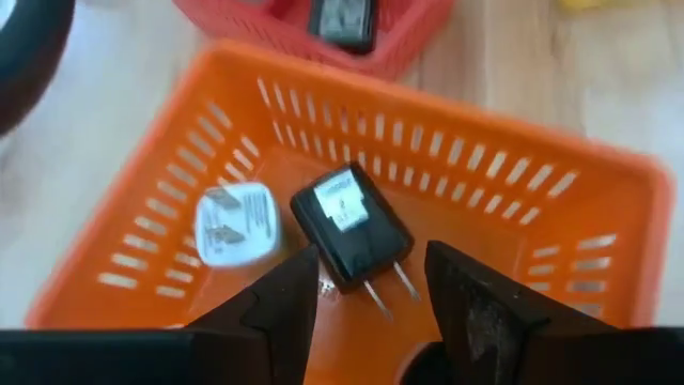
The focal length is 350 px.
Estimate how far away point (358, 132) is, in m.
0.137
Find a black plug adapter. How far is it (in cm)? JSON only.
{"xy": [351, 227], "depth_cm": 12.6}
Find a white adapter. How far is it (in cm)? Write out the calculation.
Position in the image: (236, 225)
Edge pixels: (195, 229), (280, 221)
Span in pixels = √((280 − 195)² + (229 − 221)²) = 85 px
Real span ≈ 3.2 cm
Distance from the camera = focal length × real span / span in pixels = 350 × 3.2 / 85 = 13.2 cm
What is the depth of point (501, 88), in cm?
17.7
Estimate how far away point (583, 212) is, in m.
0.114
